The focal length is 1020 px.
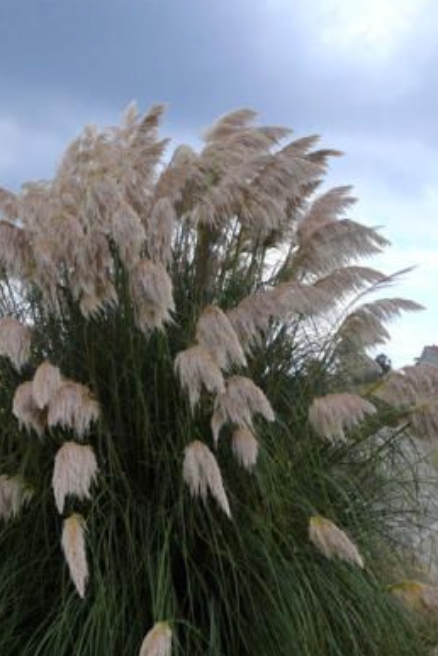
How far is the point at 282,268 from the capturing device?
12.9 feet

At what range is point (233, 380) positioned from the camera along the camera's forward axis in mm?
3082

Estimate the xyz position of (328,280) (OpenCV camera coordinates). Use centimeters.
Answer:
(38, -16, 353)

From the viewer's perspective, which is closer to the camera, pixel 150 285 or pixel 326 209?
pixel 150 285

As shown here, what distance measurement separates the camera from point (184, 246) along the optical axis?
3.83 metres

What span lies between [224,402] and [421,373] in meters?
0.93

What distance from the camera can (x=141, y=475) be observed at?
352cm

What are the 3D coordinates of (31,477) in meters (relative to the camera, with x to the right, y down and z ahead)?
(-0.63, 0.50, 3.44)

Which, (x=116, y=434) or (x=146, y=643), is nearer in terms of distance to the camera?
(x=146, y=643)

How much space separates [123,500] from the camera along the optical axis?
11.2 ft

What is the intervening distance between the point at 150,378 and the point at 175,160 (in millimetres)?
844

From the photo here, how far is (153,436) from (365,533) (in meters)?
0.88

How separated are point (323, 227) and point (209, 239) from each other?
42 cm

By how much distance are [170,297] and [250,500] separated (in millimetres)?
808

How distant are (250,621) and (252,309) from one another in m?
1.02

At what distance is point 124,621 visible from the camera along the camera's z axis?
3170 millimetres

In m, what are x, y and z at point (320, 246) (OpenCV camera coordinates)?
(0.36, -0.29, 3.72)

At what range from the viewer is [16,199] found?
3.69 metres

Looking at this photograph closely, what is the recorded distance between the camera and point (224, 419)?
3083 millimetres

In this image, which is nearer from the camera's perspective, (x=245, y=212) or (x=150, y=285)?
(x=150, y=285)

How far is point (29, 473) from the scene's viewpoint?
346 cm
